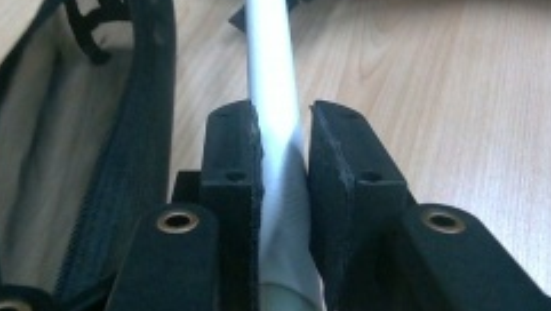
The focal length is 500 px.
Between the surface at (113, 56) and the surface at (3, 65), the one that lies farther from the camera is the surface at (113, 56).
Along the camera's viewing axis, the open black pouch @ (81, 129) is 27.3 centimeters out.
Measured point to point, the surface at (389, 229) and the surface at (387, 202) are 0.5 centimeters apart.
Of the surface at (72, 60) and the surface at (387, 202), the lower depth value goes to the surface at (387, 202).
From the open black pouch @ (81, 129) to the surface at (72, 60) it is 4.9 centimeters.
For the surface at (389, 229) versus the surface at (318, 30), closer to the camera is the surface at (389, 229).
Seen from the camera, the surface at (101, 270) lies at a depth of 15.8 centimeters.
